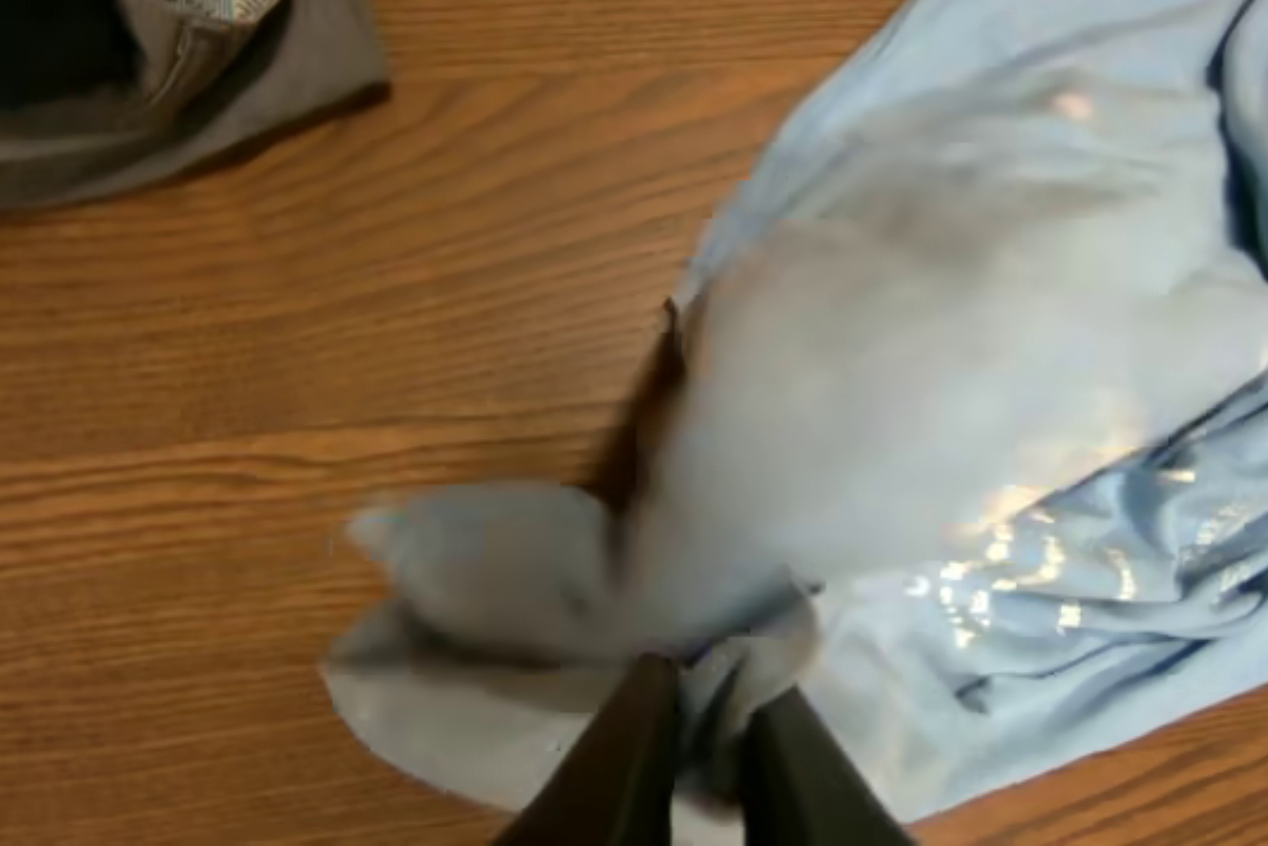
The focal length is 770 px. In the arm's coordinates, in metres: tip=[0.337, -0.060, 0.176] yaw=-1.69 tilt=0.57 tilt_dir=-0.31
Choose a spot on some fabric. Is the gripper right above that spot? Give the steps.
Fabric: pixel (1062, 466)
Spot straight below the gripper: (649, 567)
Offset right in the image ≈ 0.145 m
Offset up in the image ≈ 0.035 m
Image right, in the arm's axes = (cos(yaw), sin(yaw)) = (cos(-1.69), sin(-1.69)) = (-0.119, -0.993)
Image up, in the arm's axes = (-sin(yaw), cos(yaw)) = (0.993, -0.119)
Move = offset right × image right + offset up × image up = 0.145 × (-0.119, -0.993) + 0.035 × (0.993, -0.119) = (0.018, -0.148) m
New position = tip + move = (0.337, -0.060) + (0.018, -0.148) = (0.355, -0.208) m
Distance to move = √(0.018² + (-0.148)²) = 0.149 m
Lined up (within 0.02 m)? 0.149 ≥ 0.02, so no
